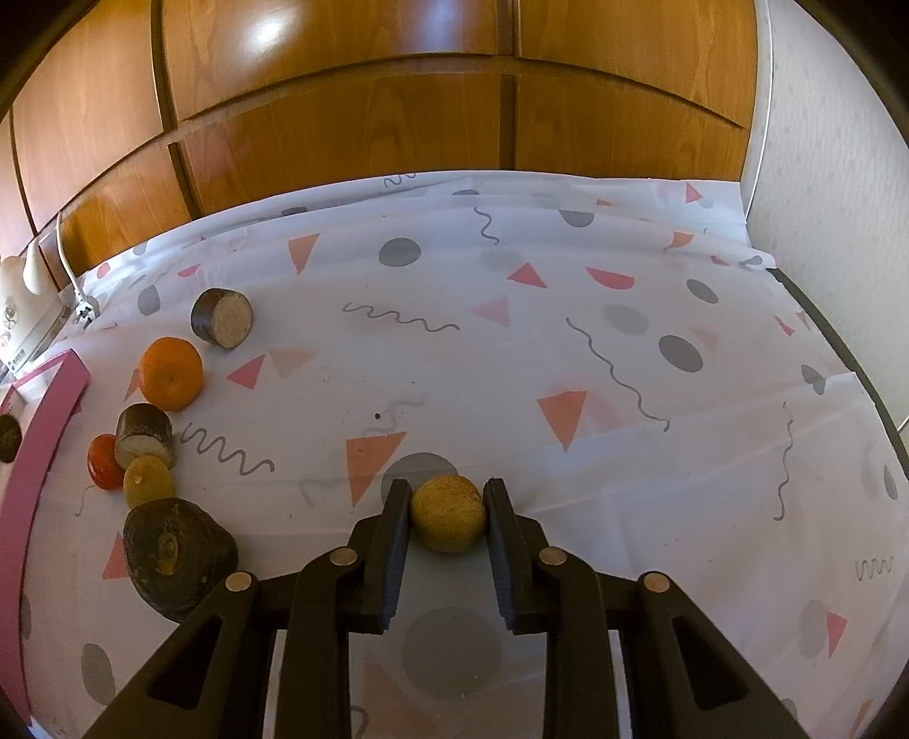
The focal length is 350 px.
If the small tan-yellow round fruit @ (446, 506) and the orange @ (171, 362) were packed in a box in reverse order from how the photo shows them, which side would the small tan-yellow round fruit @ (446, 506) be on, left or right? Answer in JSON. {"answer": "left"}
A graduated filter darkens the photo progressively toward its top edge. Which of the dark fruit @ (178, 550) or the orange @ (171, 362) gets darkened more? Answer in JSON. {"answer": "the orange"}
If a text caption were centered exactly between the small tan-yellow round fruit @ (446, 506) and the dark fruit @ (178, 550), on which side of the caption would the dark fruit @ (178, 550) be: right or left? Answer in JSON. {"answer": "left"}
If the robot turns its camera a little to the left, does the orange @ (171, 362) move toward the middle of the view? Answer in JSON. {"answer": "yes"}
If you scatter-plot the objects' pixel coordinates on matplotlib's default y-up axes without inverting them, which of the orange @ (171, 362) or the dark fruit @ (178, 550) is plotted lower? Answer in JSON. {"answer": "the orange"}
